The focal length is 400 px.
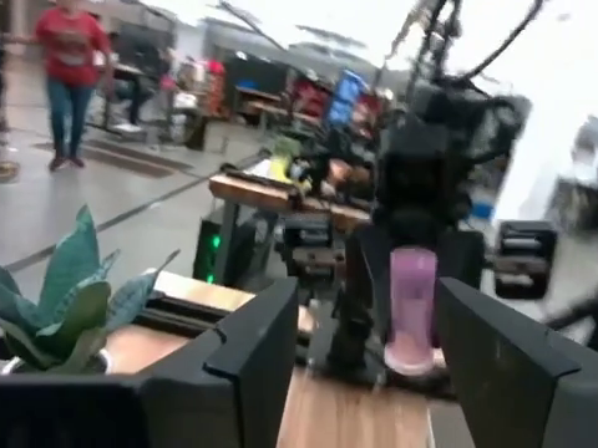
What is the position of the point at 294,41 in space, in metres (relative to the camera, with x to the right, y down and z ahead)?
(-0.039, -2.181, 4.850)

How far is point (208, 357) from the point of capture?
6.4 cm

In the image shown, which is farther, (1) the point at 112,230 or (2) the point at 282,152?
(1) the point at 112,230

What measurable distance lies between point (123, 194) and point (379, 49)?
3254 millimetres

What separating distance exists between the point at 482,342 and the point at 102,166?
4.875 m

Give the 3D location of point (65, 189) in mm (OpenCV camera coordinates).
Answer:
(-1966, -289, 3607)

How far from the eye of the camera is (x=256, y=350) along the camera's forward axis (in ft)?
0.220

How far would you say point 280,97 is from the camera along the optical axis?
508.0 cm

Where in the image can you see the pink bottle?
[411, 305]

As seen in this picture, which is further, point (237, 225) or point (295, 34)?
point (295, 34)

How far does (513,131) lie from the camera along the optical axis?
299 mm

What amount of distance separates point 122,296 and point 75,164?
4.412 meters

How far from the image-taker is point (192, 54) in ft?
16.547

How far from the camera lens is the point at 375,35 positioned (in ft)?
15.385

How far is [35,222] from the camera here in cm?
290.7

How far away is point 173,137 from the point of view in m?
5.399

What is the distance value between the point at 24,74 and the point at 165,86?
2033 mm

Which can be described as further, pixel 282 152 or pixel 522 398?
pixel 282 152
